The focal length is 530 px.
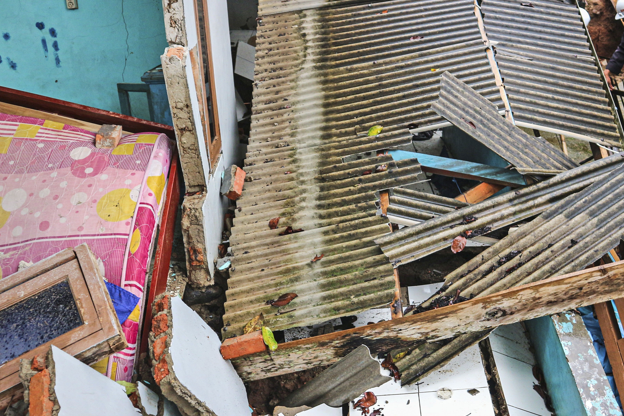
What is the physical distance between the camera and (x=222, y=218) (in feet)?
16.8

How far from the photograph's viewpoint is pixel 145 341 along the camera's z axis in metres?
4.02

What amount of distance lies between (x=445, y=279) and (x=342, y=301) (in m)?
0.76

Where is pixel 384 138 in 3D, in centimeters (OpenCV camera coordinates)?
(65, -62, 465)

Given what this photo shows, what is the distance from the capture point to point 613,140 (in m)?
4.35

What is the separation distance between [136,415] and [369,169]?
2.53 m

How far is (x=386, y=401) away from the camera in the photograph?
398 centimetres

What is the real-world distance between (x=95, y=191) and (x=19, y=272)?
39.1 inches

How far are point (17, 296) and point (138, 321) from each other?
33.5 inches

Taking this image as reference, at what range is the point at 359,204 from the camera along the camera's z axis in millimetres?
4318

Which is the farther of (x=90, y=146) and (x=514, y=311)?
(x=90, y=146)

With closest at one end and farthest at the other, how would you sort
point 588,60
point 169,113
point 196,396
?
1. point 196,396
2. point 588,60
3. point 169,113

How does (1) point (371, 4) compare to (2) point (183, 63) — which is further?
(1) point (371, 4)

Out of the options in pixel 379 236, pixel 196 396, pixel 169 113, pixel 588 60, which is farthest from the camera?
pixel 169 113

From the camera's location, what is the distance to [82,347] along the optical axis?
311 centimetres

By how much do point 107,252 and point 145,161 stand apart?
845mm

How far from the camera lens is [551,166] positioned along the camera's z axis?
412cm

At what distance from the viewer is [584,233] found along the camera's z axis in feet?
12.1

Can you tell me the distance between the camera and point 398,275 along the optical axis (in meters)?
4.68

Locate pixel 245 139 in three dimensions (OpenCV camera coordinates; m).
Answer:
(-0.81, -0.85, 6.56)

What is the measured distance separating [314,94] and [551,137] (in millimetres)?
3966

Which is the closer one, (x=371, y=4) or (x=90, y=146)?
(x=90, y=146)

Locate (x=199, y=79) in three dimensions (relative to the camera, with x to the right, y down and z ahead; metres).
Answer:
(-0.92, -1.07, 4.44)
